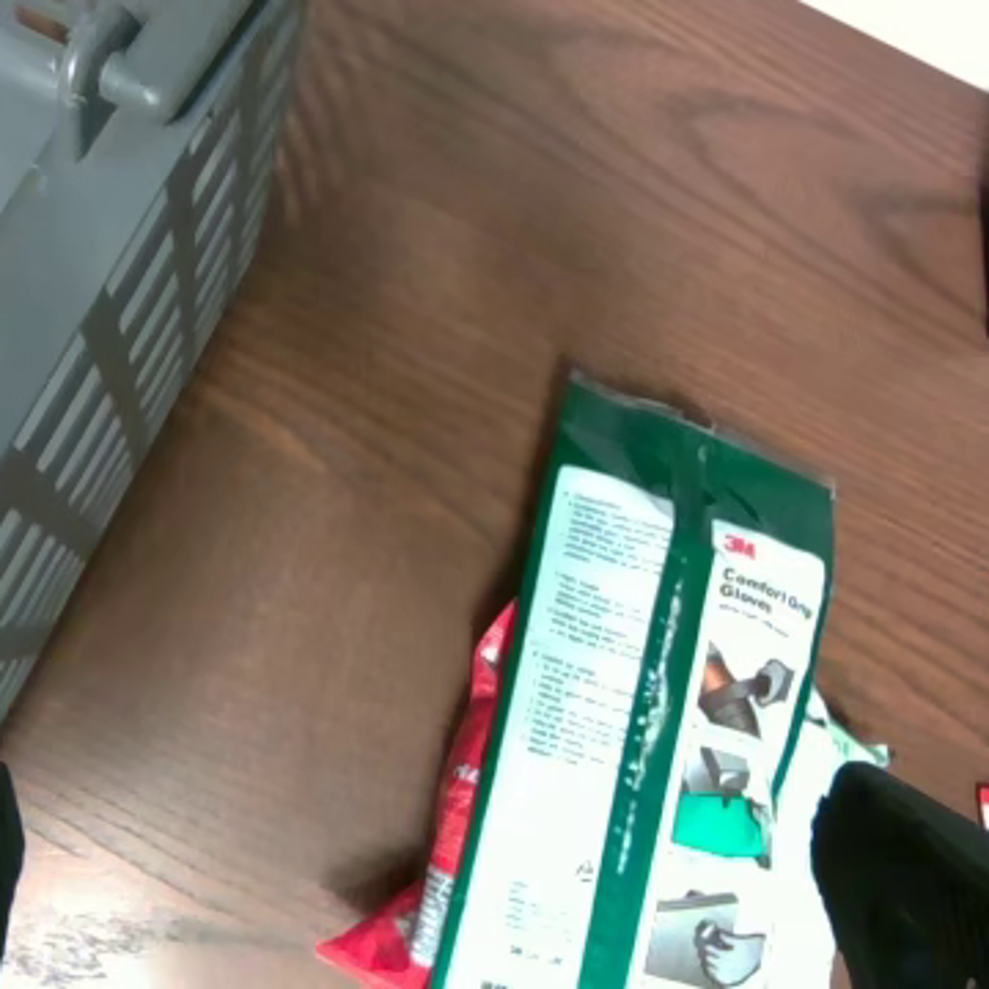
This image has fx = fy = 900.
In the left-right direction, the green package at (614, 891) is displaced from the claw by 3.0 inches to the right.
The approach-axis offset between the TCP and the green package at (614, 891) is 6.4 inches.
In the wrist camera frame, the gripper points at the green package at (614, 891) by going down.
